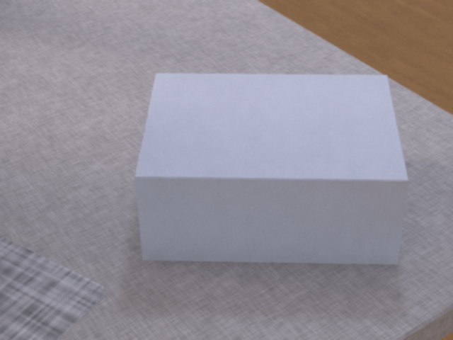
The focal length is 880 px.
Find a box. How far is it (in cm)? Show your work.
Location: (271, 170)
Edge pixels: (137, 165), (406, 170)
Size in the image = √((406 − 137)² + (170 − 165)²) = 269 px
Physical size ≈ 18.0 cm
Distance from the camera = focal length × physical size ÷ size in the image = 880 × 18.0 ÷ 269 = 58.9 cm
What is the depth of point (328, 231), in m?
0.61
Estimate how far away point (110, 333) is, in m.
0.58
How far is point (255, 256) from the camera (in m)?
0.63
